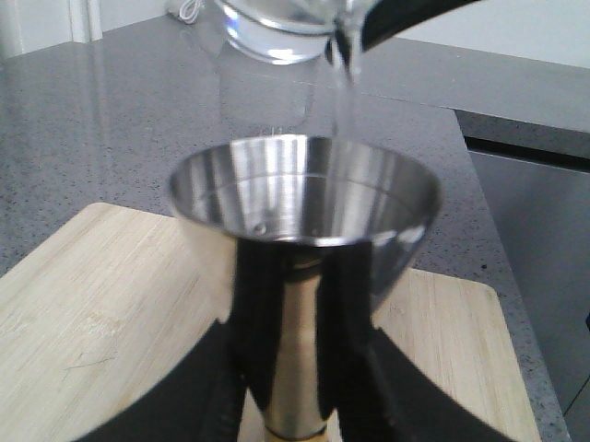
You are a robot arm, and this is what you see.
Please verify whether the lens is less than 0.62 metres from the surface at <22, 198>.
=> yes
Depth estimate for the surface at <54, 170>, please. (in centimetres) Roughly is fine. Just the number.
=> 39
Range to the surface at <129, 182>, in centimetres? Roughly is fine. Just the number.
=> 38
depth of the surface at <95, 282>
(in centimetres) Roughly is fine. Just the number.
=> 25
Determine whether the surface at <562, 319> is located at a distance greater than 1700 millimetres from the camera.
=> no
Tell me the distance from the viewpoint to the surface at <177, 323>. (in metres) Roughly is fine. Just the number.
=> 0.23
